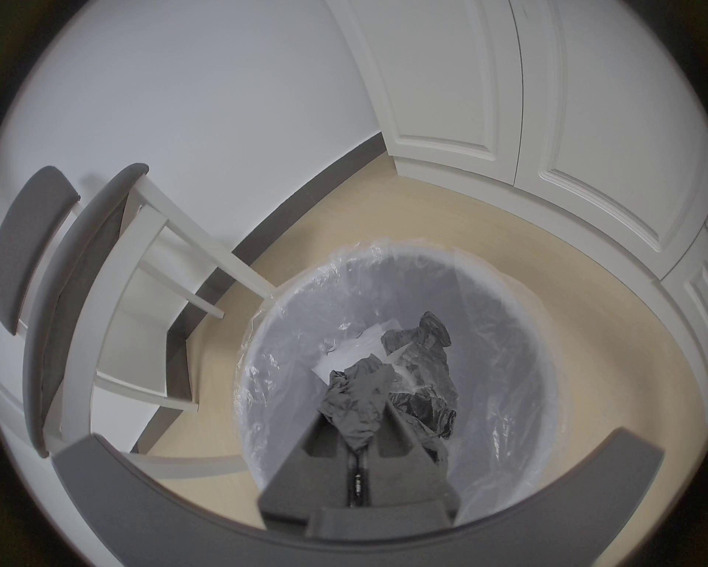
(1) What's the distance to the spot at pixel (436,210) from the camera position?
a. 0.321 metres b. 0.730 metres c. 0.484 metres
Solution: c
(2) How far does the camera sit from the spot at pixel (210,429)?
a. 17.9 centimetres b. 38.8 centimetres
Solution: b
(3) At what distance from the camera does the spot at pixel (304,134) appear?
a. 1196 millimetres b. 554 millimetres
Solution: b
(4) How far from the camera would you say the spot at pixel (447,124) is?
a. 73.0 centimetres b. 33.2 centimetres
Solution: b
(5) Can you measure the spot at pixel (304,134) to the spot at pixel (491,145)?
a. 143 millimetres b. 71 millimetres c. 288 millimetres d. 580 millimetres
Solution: d
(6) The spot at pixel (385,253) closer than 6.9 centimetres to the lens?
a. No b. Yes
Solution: a
